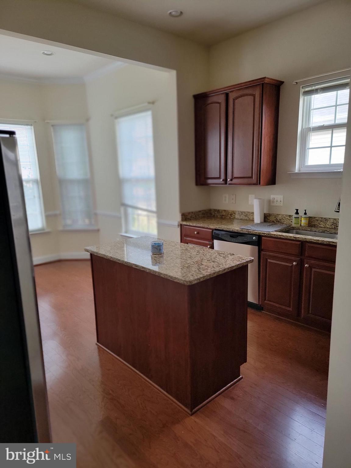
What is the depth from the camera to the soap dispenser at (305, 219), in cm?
350.0
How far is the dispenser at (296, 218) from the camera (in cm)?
355.4
